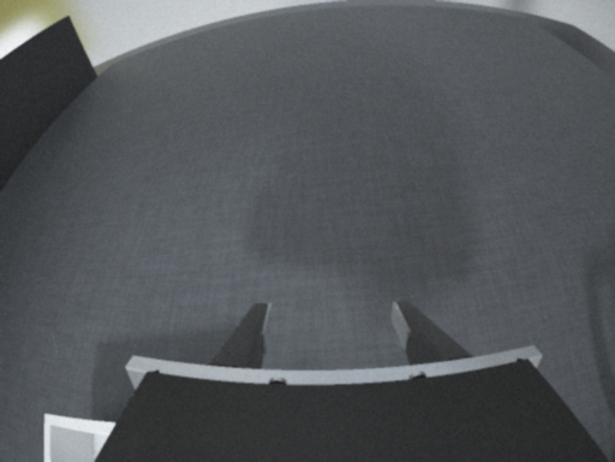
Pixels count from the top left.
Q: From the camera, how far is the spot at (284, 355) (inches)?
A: ~5.5 inches
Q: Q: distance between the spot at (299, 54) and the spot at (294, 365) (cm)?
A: ~37.9 centimeters
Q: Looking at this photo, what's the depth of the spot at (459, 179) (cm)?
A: ~19.3 centimeters
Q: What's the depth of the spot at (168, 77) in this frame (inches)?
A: ~15.9 inches
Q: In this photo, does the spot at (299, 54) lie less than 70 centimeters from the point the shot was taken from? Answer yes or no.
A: yes
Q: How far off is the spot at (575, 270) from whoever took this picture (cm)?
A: ~13.8 centimeters
